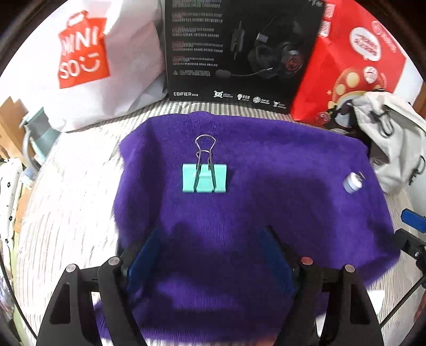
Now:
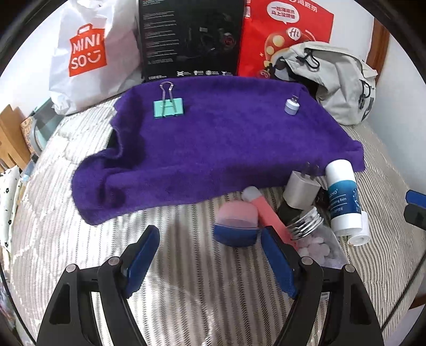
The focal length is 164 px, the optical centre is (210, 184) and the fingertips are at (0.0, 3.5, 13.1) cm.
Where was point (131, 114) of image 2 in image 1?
[144, 185]
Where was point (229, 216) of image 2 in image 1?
out of view
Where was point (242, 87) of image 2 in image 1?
[303, 142]
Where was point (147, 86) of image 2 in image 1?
[169, 123]
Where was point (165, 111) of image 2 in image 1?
[199, 185]
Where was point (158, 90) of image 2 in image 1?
[187, 138]
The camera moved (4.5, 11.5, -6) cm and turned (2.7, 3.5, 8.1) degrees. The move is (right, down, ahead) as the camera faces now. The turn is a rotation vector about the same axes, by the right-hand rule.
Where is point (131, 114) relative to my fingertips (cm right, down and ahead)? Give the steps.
In image 1: (144, 185)
Lens distortion: too large to triangulate
Depth by eye ≈ 19.6 cm
Right of the camera ≈ -11.2 cm
Down from the camera ≈ -9.9 cm
Offset = (right, down, depth) − fingertips = (-11.2, -9.9, 19.6) − (0.0, 3.5, 13.1) = (-11.2, -13.4, 6.5) cm
Is that point where the fingertips would close? no
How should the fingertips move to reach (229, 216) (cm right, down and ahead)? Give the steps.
In image 1: out of view, so can't triangulate
Depth by eye ≈ 13.2 cm
Right of the camera = (x − centre x) × depth ÷ focal length = (229 − 210) × 13.2 ÷ 164 = 1.5 cm
Down from the camera = (y − centre y) × depth ÷ focal length = (216 − 184) × 13.2 ÷ 164 = 2.6 cm
Offset = (right, down, depth) − fingertips = (1.5, 2.6, 13.2) − (0.0, 3.5, 13.1) = (1.5, -0.9, 0.1) cm
Is that point where the fingertips would close? yes
